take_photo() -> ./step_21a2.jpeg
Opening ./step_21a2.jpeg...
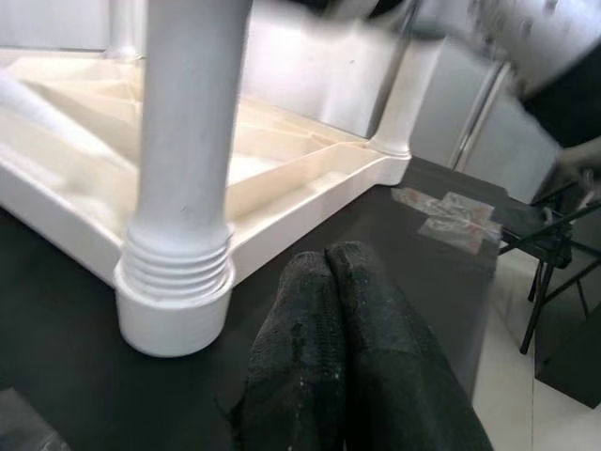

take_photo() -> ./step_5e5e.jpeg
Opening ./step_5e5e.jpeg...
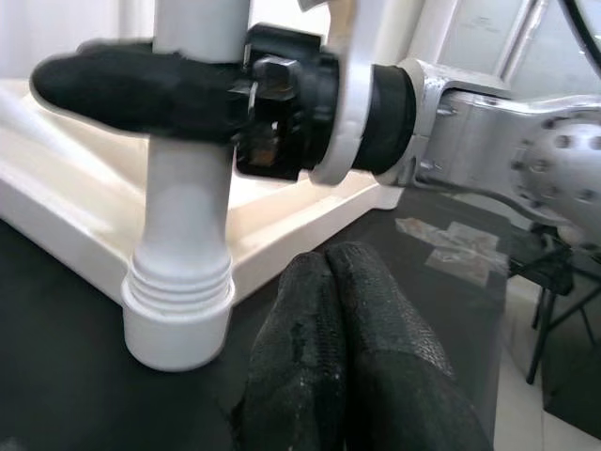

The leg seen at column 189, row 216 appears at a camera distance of 17 centimeters.
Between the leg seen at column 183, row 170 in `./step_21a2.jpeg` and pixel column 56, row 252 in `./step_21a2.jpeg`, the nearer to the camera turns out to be the leg seen at column 183, row 170 in `./step_21a2.jpeg`.
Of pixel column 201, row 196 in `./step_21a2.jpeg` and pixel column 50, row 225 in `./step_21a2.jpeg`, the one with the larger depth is pixel column 50, row 225 in `./step_21a2.jpeg`.
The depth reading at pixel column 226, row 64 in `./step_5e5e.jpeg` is 15 centimeters.
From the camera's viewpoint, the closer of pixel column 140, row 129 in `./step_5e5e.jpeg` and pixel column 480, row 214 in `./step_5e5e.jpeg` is pixel column 140, row 129 in `./step_5e5e.jpeg`.
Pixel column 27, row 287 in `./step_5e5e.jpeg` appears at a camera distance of 22 centimeters.
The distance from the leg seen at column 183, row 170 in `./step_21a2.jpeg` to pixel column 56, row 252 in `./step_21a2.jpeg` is 13 centimeters.
